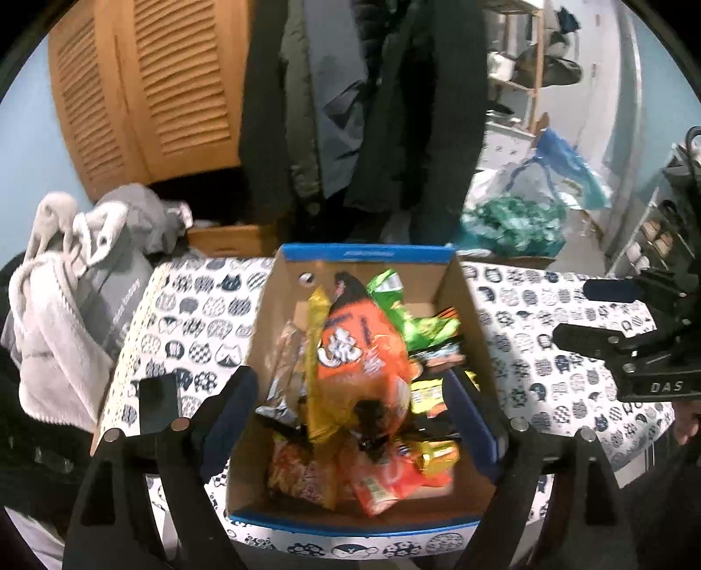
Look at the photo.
pixel (266,180) depth value: 54.6 cm
depth at pixel (326,508): 21.2 cm
d(pixel (387,448), pixel (368,481)): 3.8 cm
pixel (368,481) vs pixel (129,278) nearer: pixel (368,481)
pixel (129,278)–pixel (326,508) distance: 48.4 cm
